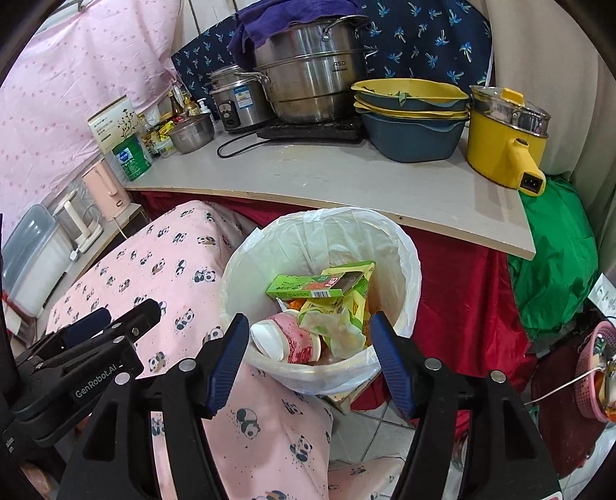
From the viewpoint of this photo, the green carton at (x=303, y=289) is 32.8 centimetres away.
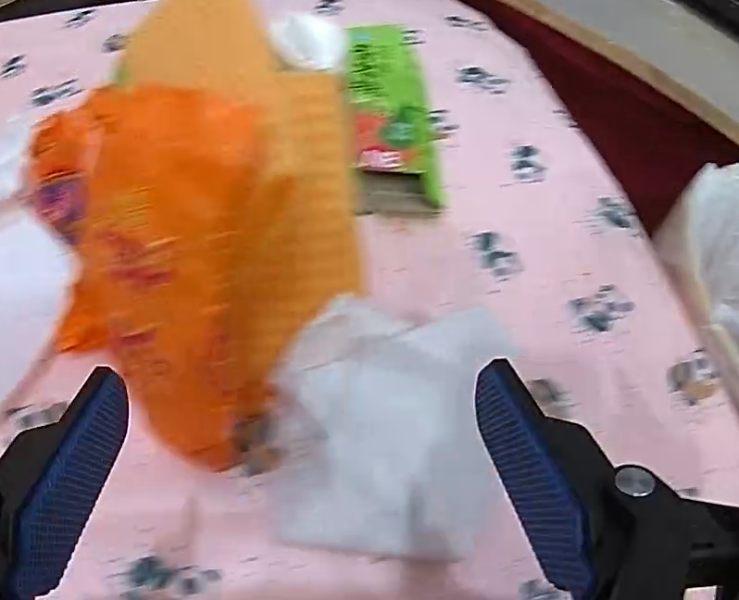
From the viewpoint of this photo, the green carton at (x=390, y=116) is 33.5 centimetres away.
